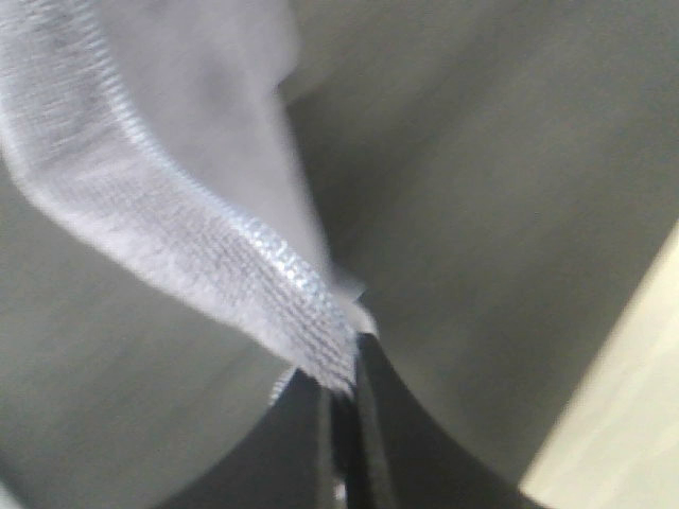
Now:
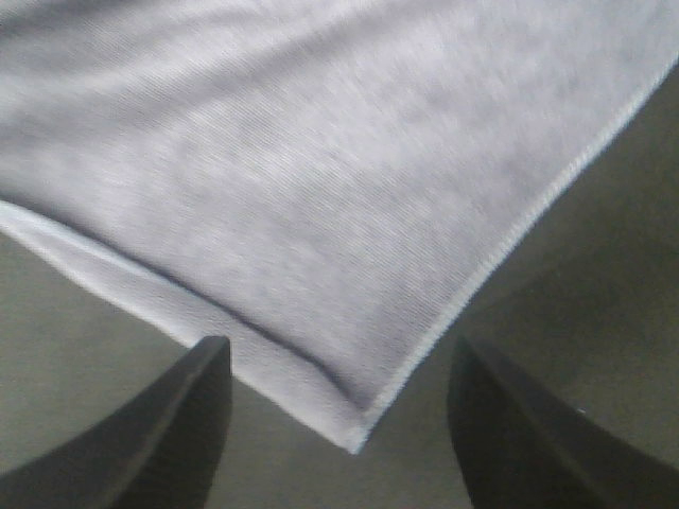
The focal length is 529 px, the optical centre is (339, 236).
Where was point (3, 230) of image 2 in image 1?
[56, 224]
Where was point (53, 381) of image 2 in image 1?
[60, 321]
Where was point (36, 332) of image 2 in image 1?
[59, 289]
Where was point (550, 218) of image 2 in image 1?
[371, 294]
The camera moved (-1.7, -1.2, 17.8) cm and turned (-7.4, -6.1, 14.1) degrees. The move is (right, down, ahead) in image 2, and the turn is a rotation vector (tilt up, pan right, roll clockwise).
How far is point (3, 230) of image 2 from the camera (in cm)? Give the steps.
In image 1: (56, 224)
Lens distortion: small
With the camera's turn undone = (56, 224) rotated by (7.4, 6.1, -14.1) degrees = (121, 218)
Parallax in x = 121 - 3 = 118 px
Pixels from centre = 121 - 339 = -218 px
Depth = (focal length · move right - pixels from centre · move ahead) / parallax = (529 · (-1.7) - (-218) · 17.8) / 118 = (-899.3 - (-3880.4)) / 118 = 2981.1 / 118 = 25.3 cm
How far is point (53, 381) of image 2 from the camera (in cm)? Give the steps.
In image 1: (60, 321)
Lens distortion: small
With the camera's turn undone = (60, 321) rotated by (7.4, 6.1, -14.1) degrees = (151, 305)
Parallax in x = 151 - 53 = 98 px
Pixels from centre = 151 - 339 = -188 px
Depth = (focal length · move right - pixels from centre · move ahead) / parallax = (529 · (-1.7) - (-188) · 17.8) / 98 = (-899.3 - (-3346.4)) / 98 = 2447.1 / 98 = 25.0 cm
